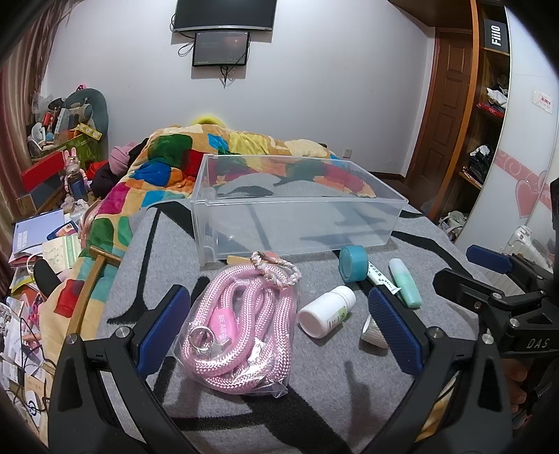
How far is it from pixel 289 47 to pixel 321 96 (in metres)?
0.518

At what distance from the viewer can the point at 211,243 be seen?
0.205 m

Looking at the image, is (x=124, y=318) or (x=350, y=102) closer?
(x=124, y=318)

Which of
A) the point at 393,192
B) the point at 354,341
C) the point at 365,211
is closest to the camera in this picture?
the point at 354,341

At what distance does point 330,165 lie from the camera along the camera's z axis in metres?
0.356

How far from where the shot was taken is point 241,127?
5.209 feet

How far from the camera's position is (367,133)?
1.882 m

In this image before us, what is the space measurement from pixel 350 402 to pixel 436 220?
5.343 ft

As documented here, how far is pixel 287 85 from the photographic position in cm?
144.6

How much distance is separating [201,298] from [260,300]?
1.90 inches

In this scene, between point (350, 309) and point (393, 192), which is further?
point (393, 192)

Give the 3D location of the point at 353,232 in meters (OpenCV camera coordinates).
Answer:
(0.089, 0.007, 0.247)

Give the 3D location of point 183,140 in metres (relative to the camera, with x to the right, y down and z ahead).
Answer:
(-0.330, -0.295, 0.644)

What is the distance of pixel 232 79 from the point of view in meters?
1.318

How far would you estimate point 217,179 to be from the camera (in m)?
0.321

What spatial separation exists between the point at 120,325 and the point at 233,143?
79.6 centimetres

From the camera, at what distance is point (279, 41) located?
1192 mm

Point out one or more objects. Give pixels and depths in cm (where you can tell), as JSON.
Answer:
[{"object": "clear plastic bin", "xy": [296, 216]}, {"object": "bagged pink rope", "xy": [241, 324]}, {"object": "white pill bottle", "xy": [326, 310], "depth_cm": 15.1}]
